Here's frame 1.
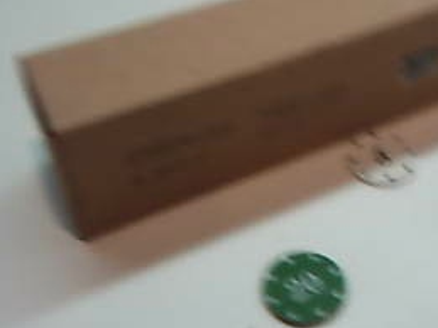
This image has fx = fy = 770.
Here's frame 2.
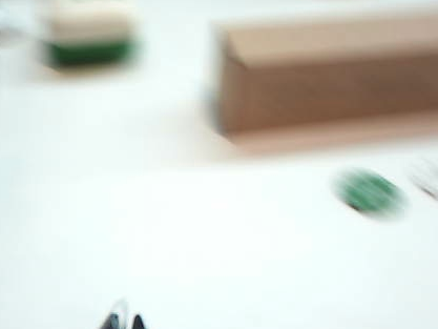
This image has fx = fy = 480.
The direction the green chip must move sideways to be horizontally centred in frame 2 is left.
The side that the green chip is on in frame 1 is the right.
